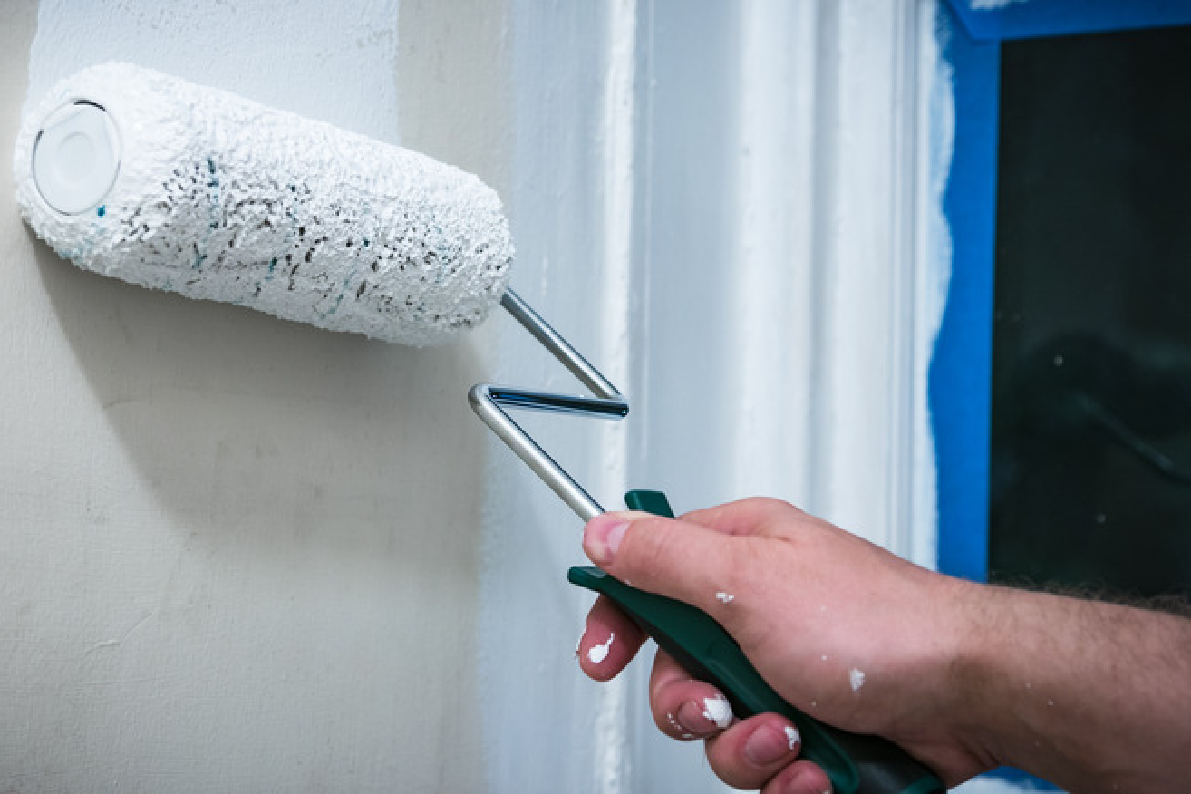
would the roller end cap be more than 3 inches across No
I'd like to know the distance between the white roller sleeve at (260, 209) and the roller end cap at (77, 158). 2.5 inches
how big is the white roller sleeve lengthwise 7.0 inches
